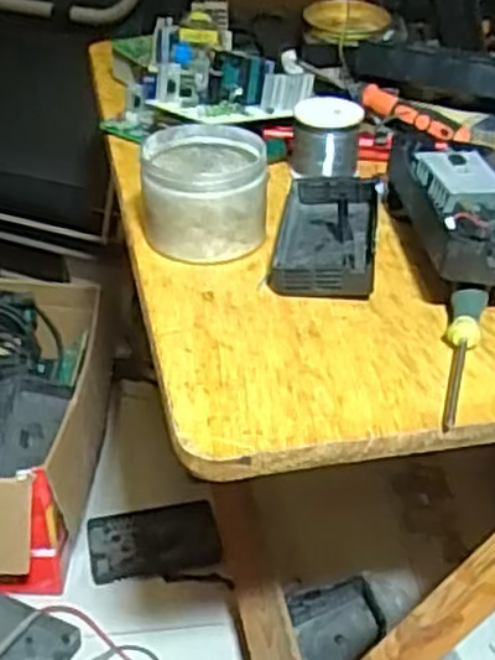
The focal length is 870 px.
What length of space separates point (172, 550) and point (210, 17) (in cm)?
61.5

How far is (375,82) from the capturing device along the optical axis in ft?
2.474

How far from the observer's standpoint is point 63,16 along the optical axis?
108.7 cm

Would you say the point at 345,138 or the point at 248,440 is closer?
the point at 248,440

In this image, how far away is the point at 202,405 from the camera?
1.514 ft

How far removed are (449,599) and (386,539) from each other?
1.553ft

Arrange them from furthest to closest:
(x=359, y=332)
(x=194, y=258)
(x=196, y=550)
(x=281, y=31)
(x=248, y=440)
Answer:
(x=196, y=550) → (x=281, y=31) → (x=194, y=258) → (x=359, y=332) → (x=248, y=440)

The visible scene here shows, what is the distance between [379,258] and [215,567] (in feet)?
1.905

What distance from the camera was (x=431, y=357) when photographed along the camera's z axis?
49.8cm

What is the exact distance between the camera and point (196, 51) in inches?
29.42

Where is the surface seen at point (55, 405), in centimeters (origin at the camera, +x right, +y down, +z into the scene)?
(-23.5, 9.3, 107.2)

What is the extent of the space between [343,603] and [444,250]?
1.879 feet

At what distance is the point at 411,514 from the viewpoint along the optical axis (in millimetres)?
1168

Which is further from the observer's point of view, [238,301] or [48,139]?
[48,139]

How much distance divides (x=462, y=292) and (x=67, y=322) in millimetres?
775

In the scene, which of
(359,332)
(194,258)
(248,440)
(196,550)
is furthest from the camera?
(196,550)

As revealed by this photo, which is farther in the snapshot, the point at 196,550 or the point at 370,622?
the point at 196,550

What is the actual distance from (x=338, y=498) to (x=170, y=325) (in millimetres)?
730

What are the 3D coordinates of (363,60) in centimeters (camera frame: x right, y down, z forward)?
(10.2, -23.5, 76.8)

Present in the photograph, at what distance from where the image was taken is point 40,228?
1231mm

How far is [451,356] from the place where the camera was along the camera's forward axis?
0.498 m

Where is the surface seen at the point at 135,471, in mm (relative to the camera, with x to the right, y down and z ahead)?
(-156, 199, 1221)

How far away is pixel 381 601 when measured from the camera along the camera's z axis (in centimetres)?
94.3
